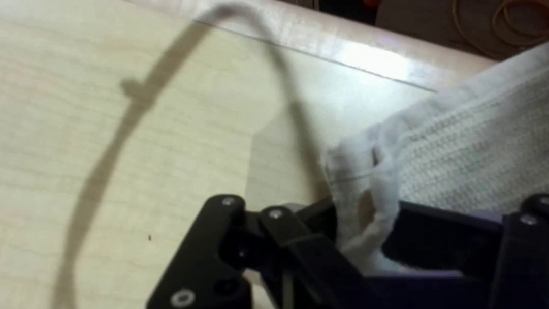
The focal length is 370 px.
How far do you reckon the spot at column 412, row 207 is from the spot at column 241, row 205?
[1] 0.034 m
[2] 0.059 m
[2]
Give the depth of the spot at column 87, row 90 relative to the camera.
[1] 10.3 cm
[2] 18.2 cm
[2]
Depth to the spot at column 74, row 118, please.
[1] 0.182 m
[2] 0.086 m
[1]
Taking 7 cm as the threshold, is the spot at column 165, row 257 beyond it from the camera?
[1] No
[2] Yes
[2]
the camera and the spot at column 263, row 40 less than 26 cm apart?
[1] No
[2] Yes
[2]
